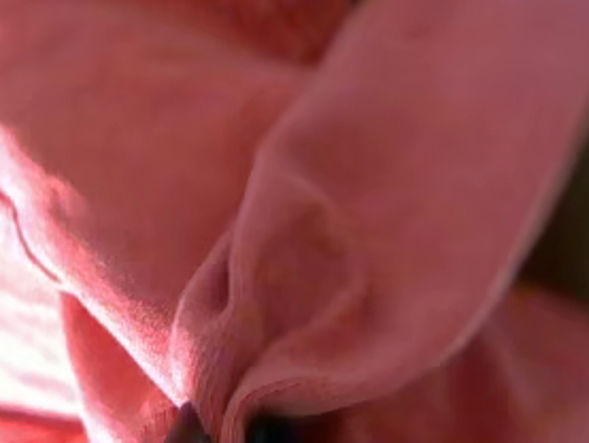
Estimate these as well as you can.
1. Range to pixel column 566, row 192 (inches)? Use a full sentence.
Relative to the camera, pixel column 566, row 192 sits at a depth of 9.3 inches.
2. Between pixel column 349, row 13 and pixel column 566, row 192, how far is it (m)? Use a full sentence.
Going straight from pixel column 566, row 192 to pixel column 349, row 13 covers 0.094 meters.
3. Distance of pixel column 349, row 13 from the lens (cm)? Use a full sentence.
The camera sees pixel column 349, row 13 at a depth of 21.5 centimeters.
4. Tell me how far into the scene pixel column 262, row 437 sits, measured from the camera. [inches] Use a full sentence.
The estimated depth of pixel column 262, row 437 from the camera is 3.1 inches.
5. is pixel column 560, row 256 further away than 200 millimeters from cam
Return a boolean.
True
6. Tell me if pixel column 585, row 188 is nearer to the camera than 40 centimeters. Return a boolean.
True
